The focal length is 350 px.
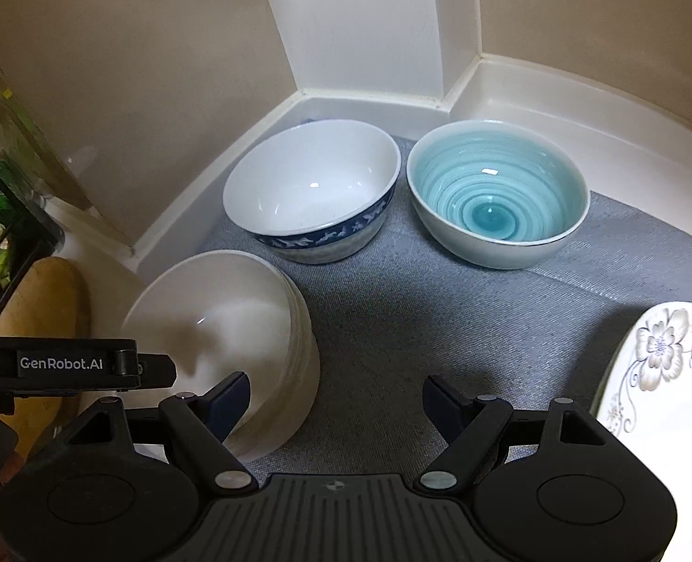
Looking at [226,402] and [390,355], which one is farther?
[390,355]

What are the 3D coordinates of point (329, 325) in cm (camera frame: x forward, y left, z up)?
(21.1, 1.0, -2.7)

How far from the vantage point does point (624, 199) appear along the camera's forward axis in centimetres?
22.1

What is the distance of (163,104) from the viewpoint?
0.634ft

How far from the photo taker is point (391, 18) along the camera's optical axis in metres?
0.21

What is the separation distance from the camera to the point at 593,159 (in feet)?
0.84

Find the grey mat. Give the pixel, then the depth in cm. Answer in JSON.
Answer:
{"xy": [409, 320], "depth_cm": 20.2}

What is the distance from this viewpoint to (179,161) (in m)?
0.23

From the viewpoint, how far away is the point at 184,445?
0.06 metres

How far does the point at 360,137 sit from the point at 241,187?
0.295ft

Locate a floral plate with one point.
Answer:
(656, 395)

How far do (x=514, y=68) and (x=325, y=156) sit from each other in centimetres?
24.6

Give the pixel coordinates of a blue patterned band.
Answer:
(326,237)

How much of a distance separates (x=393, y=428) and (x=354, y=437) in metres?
0.02

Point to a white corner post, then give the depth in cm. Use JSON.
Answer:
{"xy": [363, 37], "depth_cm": 22.9}

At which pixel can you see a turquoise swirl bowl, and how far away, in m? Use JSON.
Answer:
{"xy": [498, 190], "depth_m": 0.237}

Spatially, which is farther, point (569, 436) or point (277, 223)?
point (277, 223)

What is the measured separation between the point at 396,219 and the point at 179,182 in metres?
0.17

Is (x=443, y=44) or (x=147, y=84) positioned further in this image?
(x=443, y=44)

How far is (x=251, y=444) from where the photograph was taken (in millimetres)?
148

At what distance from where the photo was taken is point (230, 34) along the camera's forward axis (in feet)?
0.69

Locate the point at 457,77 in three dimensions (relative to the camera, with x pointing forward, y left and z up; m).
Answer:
(0.259, -0.099, 0.182)
